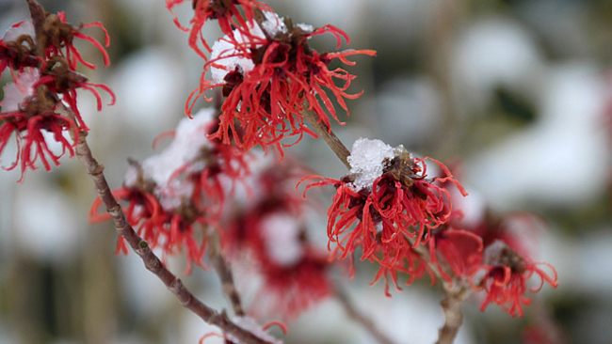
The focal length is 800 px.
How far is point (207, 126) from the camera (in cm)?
19.0
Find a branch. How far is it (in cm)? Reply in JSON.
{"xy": [328, 136], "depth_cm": 14.9}
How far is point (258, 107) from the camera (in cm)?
15.2
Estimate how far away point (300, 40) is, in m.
0.146
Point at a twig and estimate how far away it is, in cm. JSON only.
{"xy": [224, 273], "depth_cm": 18.7}
